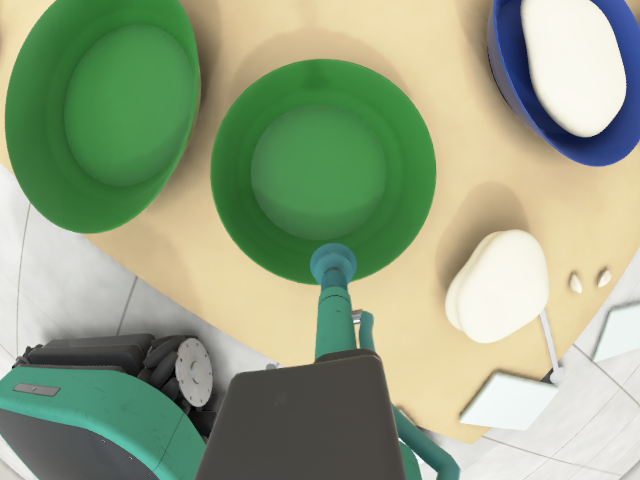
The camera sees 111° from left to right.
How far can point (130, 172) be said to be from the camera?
1.465ft

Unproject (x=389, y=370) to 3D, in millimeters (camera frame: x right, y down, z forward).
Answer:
(123, 232, 544)

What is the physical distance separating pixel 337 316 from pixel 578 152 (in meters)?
0.45

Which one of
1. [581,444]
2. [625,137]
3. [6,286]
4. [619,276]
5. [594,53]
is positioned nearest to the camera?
[594,53]

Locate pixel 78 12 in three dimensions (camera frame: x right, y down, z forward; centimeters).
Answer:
(-35.9, -33.9, 31.2)

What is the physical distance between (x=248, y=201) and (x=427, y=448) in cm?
37.2

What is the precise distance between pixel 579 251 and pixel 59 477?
1.07 meters

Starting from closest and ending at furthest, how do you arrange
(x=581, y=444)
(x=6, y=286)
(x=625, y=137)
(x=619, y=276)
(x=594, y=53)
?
(x=594, y=53) → (x=625, y=137) → (x=619, y=276) → (x=6, y=286) → (x=581, y=444)

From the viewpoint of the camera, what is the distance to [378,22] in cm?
38.3

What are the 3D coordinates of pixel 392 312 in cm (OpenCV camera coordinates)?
(11.6, 11.6, 50.9)

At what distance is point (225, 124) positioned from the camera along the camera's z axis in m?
0.33

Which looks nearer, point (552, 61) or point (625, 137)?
point (552, 61)

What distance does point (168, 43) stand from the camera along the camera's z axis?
38.9 cm

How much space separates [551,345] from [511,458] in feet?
1.37

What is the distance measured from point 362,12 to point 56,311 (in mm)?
820

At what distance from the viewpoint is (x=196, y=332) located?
0.55 m

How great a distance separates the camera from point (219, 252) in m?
0.49

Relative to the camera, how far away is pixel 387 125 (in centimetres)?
40.4

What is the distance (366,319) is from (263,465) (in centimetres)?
11.2

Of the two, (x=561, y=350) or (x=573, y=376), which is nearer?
(x=561, y=350)

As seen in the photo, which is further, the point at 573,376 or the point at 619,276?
the point at 573,376

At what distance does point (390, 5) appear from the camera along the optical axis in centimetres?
37.4

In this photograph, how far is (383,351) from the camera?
1.746 feet
